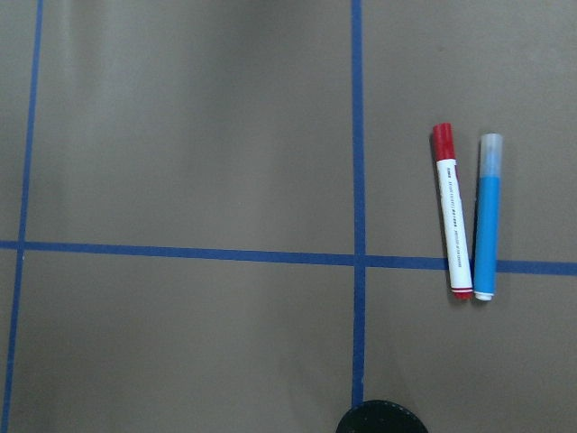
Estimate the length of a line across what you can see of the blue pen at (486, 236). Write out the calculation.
Physical size ≈ 13.5 cm
Edges: (483, 300), (492, 134)
Size in pixels = sqrt((492 - 483)^2 + (300 - 134)^2) = 166 px
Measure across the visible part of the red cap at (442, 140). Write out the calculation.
Physical size ≈ 3.0 cm
Edges: (440, 124), (445, 159)
Size in pixels = sqrt((445 - 440)^2 + (159 - 124)^2) = 35 px
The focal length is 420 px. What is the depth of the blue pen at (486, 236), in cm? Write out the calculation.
Depth = focal length * physical size / size in pixels = 420 * 13.5 / 166 = 34.2 cm
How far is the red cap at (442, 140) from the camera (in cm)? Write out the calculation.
Depth = focal length * physical size / size in pixels = 420 * 3.0 / 35 = 36.0 cm
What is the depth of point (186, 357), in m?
0.416
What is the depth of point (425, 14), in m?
0.375
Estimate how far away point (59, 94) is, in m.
0.500
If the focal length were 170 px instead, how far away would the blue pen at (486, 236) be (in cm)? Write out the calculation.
Depth = focal length * physical size / size in pixels = 170 * 13.5 / 166 = 13.8 cm
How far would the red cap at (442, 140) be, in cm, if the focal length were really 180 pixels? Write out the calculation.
Depth = focal length * physical size / size in pixels = 180 * 3.0 / 35 = 15.4 cm
